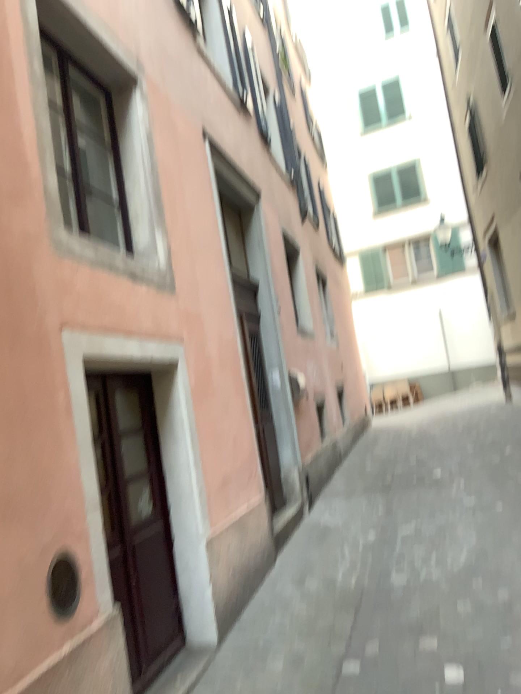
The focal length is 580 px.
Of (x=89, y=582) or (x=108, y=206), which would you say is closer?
(x=89, y=582)

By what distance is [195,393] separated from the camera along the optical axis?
3.69m

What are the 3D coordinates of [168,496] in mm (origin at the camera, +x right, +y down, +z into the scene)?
(-549, 890, 3426)

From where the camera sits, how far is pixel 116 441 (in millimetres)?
3096

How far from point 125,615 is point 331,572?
189 cm

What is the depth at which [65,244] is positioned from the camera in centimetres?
252

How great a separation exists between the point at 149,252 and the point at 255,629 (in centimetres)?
235

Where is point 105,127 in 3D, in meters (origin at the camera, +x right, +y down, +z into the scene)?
(-1.03, -1.44, 3.84)

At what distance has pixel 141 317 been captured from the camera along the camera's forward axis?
3.12m

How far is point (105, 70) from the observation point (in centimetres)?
356

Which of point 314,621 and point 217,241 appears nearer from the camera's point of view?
point 314,621

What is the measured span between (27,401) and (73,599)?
75 cm

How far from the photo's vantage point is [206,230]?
4.48 m

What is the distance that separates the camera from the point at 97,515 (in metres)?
2.38

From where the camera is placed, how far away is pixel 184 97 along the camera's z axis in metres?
4.82

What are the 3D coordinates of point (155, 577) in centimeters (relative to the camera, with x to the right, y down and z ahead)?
(-58, 126, 316)

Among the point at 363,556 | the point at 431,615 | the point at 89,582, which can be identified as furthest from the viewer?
the point at 363,556

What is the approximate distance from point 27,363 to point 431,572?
3182 millimetres

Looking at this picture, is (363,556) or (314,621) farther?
(363,556)

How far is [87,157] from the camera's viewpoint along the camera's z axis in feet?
12.4

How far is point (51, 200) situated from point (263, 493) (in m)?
3.16

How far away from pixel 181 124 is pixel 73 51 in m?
1.32

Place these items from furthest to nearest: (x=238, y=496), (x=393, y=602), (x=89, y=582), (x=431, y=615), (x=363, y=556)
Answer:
(x=363, y=556) > (x=238, y=496) > (x=393, y=602) > (x=431, y=615) > (x=89, y=582)
